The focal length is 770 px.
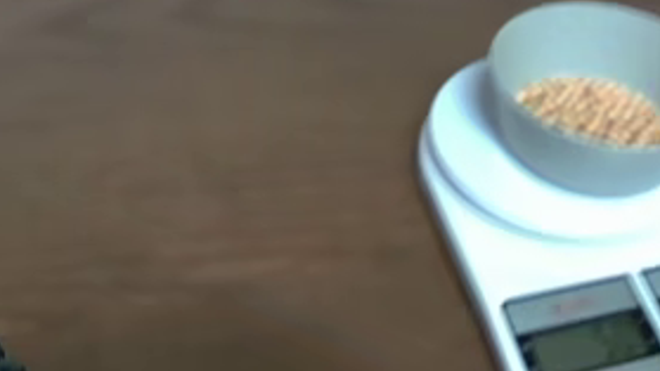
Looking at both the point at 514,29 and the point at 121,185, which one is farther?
the point at 121,185

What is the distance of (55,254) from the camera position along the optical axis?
0.393 meters

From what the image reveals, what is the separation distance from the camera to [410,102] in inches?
18.78

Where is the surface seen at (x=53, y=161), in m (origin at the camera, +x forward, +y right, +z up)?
(0.438, -0.152, 0.014)

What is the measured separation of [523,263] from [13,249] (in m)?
0.250

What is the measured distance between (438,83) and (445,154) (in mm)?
113

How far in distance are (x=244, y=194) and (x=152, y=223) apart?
5.0 cm

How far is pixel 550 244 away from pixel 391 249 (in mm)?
80

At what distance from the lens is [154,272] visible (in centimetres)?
38.5

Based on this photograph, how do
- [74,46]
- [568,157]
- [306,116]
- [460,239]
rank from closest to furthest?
1. [568,157]
2. [460,239]
3. [306,116]
4. [74,46]

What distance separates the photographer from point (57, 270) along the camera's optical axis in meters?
0.386

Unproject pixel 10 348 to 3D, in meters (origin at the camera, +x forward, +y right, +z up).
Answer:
(0.356, -0.139, -0.071)

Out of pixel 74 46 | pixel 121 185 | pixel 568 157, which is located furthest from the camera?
pixel 74 46

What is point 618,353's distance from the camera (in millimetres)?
334

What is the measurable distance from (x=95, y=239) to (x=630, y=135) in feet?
0.901

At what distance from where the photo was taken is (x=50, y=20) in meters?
0.535

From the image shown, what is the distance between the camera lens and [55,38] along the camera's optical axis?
1.704ft

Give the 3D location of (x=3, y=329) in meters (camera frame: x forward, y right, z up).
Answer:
(0.363, -0.145, -0.064)

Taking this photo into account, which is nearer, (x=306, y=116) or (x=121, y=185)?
(x=121, y=185)

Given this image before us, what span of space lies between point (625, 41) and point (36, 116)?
0.341m

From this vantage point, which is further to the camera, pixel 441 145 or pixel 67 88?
pixel 67 88

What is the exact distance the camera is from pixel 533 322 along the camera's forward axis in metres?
0.341

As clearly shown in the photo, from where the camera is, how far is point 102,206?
1.361ft
